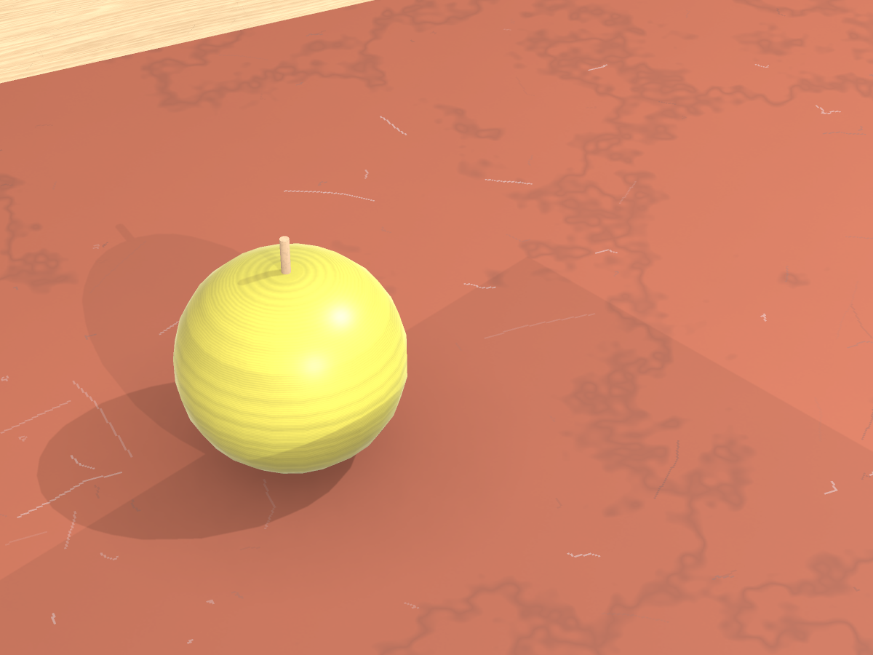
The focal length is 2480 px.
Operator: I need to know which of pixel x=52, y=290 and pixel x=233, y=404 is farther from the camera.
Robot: Probably pixel x=52, y=290.
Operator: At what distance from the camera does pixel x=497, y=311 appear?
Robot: Around 70.8 cm.
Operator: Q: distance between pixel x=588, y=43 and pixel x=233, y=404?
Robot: About 25.3 cm apart.
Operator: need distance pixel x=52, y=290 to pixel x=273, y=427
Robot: The distance is about 12.5 cm.
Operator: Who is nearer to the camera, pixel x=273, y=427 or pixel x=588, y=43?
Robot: I'd say pixel x=273, y=427.
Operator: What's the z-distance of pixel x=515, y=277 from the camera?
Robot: That's 72.1 cm.
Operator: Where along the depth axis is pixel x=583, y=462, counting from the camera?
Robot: Close to 65.6 cm.
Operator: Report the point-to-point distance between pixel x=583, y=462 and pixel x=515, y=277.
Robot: About 8.4 cm, straight-line.
